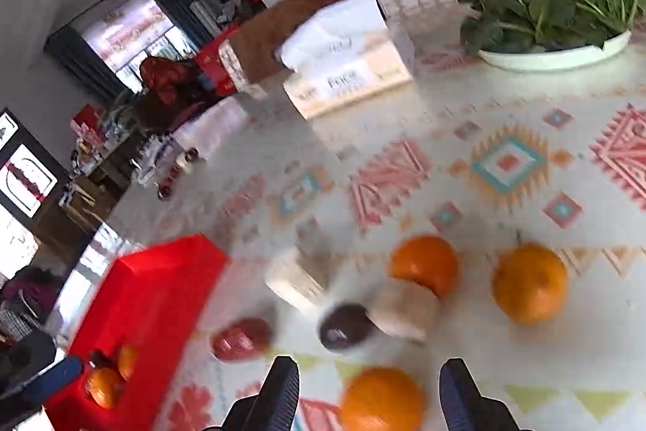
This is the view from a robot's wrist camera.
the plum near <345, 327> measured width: 1 inch
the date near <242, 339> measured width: 1 inch
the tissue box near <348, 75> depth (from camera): 14 inches
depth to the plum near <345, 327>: 7 inches
